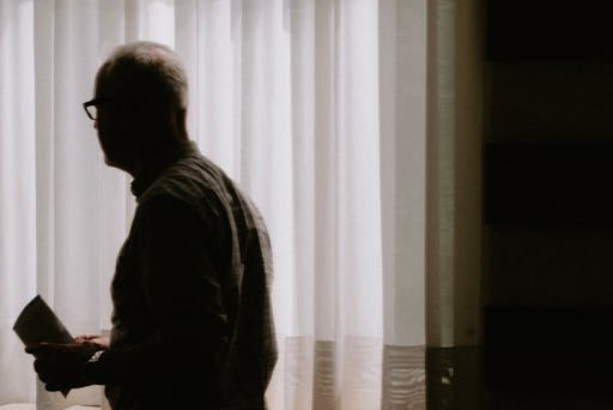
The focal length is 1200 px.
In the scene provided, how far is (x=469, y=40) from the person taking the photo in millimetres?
2383

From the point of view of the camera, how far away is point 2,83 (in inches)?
108

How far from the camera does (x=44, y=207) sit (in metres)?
2.70

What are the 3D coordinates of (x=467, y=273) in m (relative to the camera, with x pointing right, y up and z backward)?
(0.32, -0.14, -2.39)

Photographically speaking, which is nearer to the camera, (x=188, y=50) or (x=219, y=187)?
(x=219, y=187)

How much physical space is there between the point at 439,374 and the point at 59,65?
1087 millimetres

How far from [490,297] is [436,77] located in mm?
455

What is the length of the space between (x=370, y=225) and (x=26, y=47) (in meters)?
0.91

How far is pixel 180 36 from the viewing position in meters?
2.60

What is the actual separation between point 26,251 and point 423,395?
3.18 feet

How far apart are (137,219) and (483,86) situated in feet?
2.84

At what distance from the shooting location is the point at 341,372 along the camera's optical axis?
249cm

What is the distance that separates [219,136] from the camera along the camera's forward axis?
8.45ft

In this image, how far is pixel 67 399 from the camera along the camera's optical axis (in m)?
2.65

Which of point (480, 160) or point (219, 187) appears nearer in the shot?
point (219, 187)

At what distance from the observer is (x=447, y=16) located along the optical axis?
2406mm

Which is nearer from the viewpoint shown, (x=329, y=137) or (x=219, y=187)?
(x=219, y=187)

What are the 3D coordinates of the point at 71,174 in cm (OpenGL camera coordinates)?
(-53, 7, -268)

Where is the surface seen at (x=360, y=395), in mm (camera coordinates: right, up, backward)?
(113, -394, -2494)

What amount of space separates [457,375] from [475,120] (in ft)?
1.66

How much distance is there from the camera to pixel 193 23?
8.52 ft
